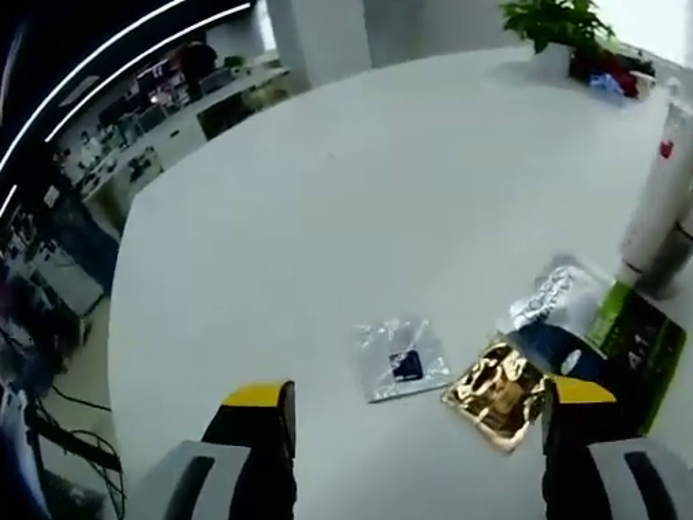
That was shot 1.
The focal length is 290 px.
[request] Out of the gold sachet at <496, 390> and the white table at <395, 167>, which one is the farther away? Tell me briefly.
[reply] The white table.
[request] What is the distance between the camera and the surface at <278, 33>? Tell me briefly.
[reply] Close to 2029 millimeters.
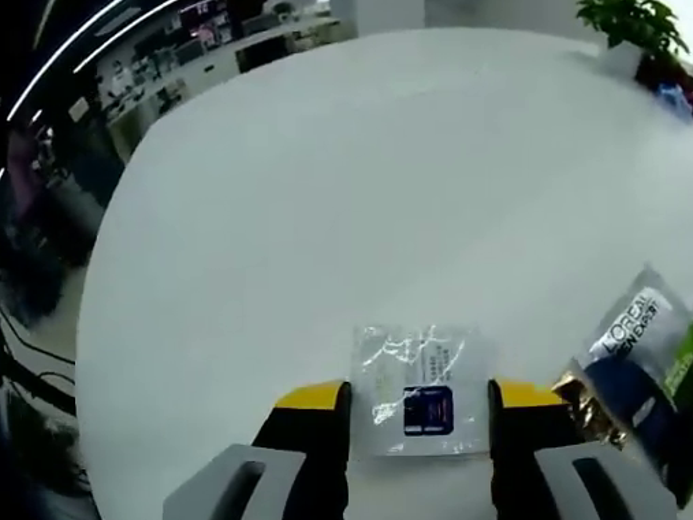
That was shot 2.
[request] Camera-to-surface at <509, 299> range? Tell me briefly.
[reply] Approximately 151 millimeters.
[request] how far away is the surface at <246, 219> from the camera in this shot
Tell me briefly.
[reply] Approximately 244 millimeters.
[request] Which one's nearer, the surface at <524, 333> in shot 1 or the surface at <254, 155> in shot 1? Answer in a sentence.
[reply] That would be the surface at <524, 333> in shot 1.
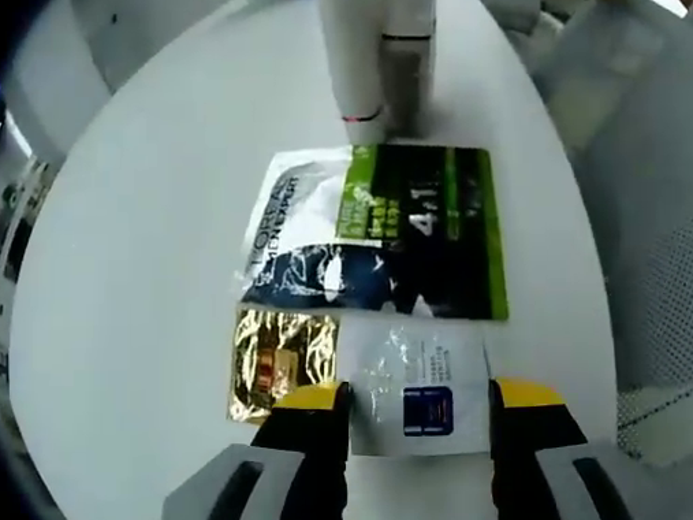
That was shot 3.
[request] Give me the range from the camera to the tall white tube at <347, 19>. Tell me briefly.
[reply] 106 millimeters.
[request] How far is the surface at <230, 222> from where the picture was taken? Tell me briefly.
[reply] Depth: 196 millimeters.
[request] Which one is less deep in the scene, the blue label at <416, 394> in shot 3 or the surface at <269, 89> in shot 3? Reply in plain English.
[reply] The blue label at <416, 394> in shot 3, by the look of it.
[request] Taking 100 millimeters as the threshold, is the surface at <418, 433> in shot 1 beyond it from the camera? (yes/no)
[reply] yes
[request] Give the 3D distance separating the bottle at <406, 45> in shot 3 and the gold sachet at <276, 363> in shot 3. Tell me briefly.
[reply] 187 millimeters or so.
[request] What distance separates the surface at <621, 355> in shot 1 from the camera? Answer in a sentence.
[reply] It's 135 millimeters away.
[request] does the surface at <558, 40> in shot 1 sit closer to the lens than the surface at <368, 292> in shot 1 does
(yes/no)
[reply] no
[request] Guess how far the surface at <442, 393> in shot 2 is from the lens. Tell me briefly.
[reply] About 108 millimeters.
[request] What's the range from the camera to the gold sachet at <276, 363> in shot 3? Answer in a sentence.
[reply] It's about 146 millimeters away.
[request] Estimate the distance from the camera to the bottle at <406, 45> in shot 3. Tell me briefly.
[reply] 127 millimeters, roughly.
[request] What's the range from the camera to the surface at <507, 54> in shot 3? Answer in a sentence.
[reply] The surface at <507, 54> in shot 3 sits about 242 millimeters away.
